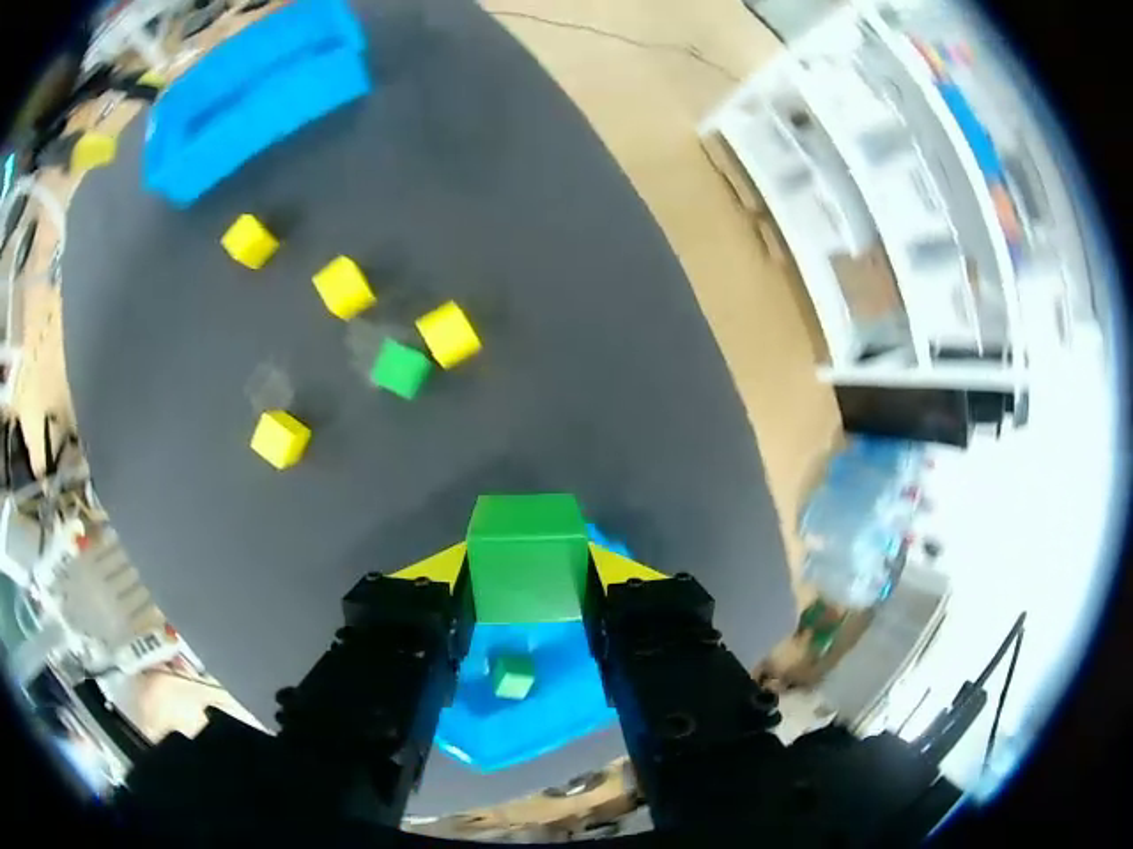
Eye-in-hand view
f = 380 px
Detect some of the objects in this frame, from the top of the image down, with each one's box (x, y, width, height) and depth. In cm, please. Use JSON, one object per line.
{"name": "white shelf", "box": [715, 111, 145, 255], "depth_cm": 102.8}
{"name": "yellow cube", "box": [221, 214, 59, 55], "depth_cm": 19.8}
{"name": "yellow cube", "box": [313, 256, 64, 64], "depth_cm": 21.9}
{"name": "yellow cube", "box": [416, 301, 66, 69], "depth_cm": 23.5}
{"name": "yellow cube", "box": [251, 410, 61, 59], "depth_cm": 21.6}
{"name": "blue plastic bin", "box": [435, 621, 181, 152], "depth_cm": 28.0}

